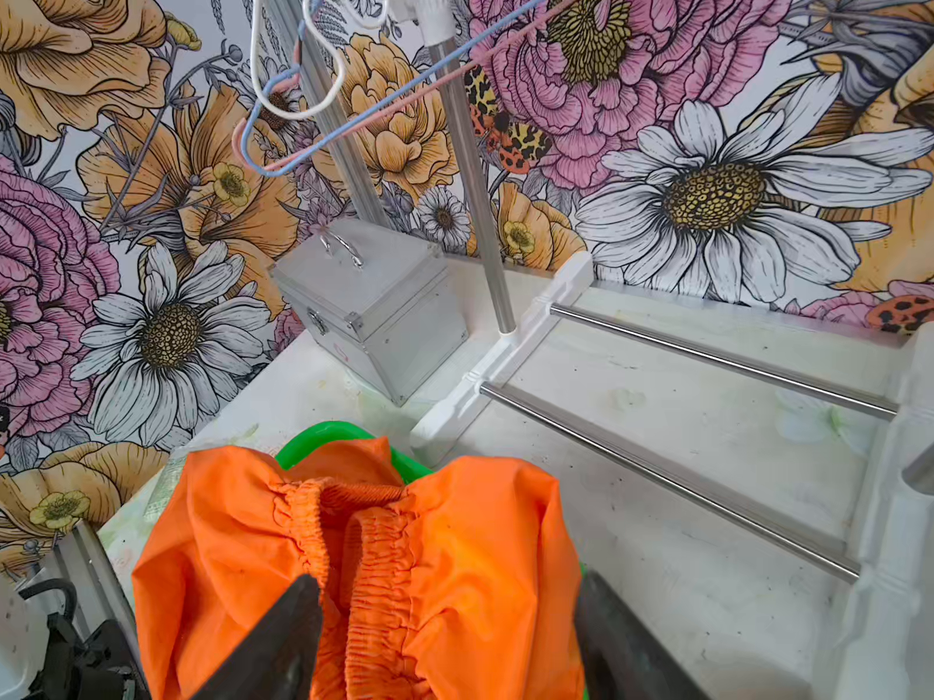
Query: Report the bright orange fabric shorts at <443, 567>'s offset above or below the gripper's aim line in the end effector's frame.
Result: 15.9 centimetres down
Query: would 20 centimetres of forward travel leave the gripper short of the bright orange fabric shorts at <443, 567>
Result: no
